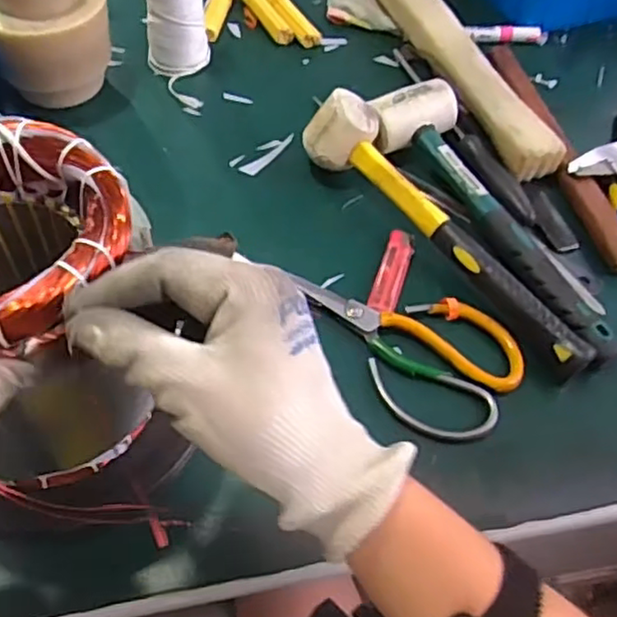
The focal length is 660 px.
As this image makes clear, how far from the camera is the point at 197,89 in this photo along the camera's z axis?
24.50 inches

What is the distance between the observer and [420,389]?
0.45 m

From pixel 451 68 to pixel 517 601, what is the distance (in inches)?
19.14

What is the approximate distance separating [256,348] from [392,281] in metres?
0.26

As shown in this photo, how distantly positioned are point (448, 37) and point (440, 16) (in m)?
0.03

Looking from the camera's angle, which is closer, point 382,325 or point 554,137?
point 382,325

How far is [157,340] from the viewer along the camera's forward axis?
24.7 cm

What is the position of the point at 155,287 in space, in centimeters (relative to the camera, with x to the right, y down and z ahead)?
(-5.9, -0.8, 25.1)

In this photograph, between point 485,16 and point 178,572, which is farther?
point 485,16

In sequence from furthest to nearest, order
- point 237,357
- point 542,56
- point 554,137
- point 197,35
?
point 542,56
point 197,35
point 554,137
point 237,357

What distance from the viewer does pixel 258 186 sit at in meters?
0.56

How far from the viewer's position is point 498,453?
1.402 feet

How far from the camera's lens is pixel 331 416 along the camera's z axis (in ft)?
0.83

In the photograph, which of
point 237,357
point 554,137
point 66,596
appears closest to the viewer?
point 237,357

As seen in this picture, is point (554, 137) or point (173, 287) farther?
point (554, 137)

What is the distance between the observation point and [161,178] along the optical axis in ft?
1.84

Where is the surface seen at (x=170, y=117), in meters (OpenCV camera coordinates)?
(-0.128, -0.177, 0.599)

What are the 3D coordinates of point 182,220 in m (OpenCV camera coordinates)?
(-0.105, -0.073, 0.538)

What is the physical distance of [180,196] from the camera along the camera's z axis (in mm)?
552

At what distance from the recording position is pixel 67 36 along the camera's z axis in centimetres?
53.1

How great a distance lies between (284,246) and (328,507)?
0.30m

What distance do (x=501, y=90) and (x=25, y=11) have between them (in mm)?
409

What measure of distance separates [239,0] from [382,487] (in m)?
0.61
